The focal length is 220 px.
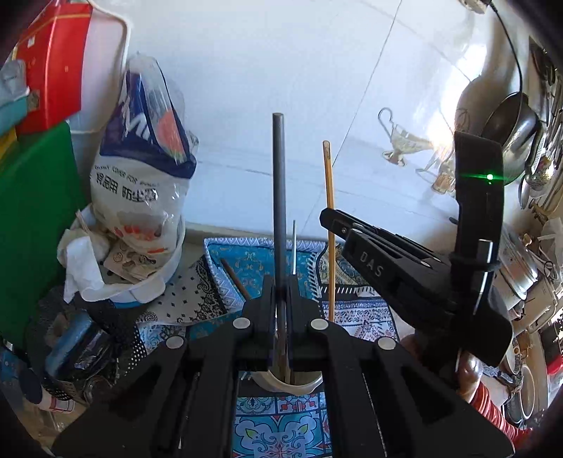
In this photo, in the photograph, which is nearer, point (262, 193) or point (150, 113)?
point (150, 113)

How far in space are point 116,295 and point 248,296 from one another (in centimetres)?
21.5

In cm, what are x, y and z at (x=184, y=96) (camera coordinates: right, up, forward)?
(-12.8, 17.1, 22.6)

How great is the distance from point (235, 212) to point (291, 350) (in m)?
0.319

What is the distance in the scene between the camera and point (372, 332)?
1.180ft

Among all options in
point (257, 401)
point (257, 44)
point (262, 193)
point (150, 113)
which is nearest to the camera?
point (150, 113)

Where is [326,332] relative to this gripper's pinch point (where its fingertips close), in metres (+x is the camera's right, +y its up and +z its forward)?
(0.017, -0.005, -0.058)

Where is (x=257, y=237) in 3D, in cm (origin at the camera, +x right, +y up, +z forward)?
(-4.8, -1.9, 40.9)

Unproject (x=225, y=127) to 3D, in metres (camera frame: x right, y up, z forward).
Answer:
(-0.078, 0.135, 0.266)

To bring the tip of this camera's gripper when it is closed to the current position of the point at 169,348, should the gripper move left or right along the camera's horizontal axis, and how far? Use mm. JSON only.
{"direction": "left", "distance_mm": 40}

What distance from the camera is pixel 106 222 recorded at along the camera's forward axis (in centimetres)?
22.3

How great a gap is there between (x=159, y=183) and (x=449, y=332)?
0.265 metres

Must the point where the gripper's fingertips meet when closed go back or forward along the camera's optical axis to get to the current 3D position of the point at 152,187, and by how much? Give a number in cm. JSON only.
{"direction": "forward", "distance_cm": 6.8}

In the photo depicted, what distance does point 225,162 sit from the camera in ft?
0.992

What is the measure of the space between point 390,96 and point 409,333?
0.459 meters

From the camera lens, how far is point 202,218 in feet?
1.217

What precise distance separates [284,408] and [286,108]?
1.366 feet

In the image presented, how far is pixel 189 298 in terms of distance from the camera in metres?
0.306

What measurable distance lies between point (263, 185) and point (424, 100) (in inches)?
11.66

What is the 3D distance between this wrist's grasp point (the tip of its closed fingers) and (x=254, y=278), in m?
0.265

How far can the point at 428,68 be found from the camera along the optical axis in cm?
19.6

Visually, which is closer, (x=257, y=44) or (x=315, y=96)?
(x=257, y=44)

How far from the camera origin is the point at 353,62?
8.17 inches

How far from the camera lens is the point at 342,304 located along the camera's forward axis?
0.395m

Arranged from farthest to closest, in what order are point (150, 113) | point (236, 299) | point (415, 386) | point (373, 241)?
point (236, 299), point (150, 113), point (373, 241), point (415, 386)

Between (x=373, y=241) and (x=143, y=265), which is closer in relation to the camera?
(x=373, y=241)

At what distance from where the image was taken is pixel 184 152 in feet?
0.534
